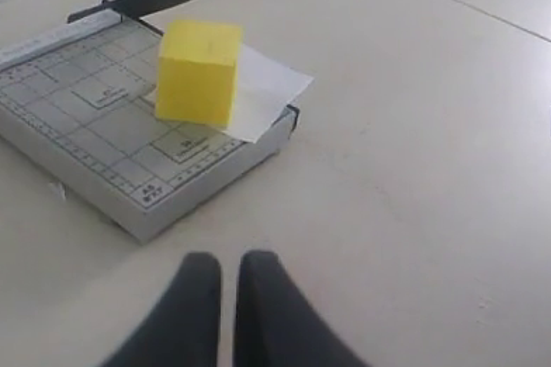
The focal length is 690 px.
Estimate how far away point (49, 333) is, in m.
0.430
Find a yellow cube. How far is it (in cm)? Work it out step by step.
Location: (198, 54)
Endpoints: (191, 121), (203, 22)
Size in pixels = sqrt((203 - 191)^2 + (121 - 22)^2) = 100 px
Real size ≈ 8.0 cm
Depth = focal length * real size / size in pixels = 690 * 8.0 / 100 = 55.2 cm
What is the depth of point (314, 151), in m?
0.590
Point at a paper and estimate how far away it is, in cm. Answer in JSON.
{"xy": [270, 83], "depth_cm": 59.7}
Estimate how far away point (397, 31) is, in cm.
76.3
